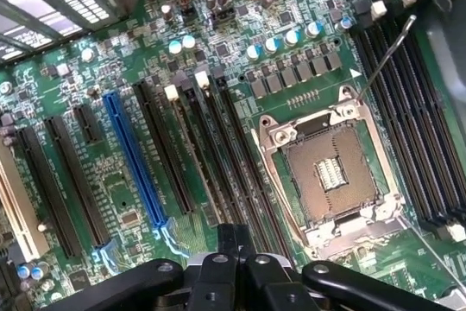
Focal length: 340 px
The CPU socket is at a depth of 22.3cm.
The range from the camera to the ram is 22.2cm.
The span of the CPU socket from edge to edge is 7.6cm.
